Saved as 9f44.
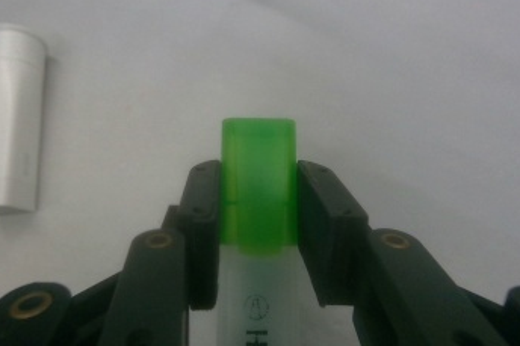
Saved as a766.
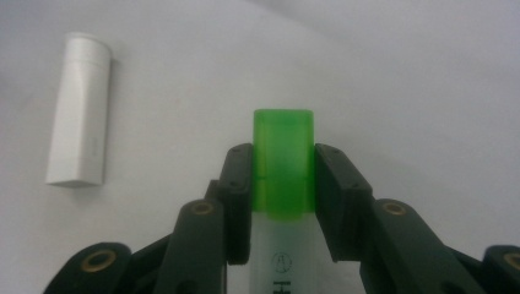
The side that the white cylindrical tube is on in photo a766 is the left.
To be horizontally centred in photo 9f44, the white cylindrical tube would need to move right.
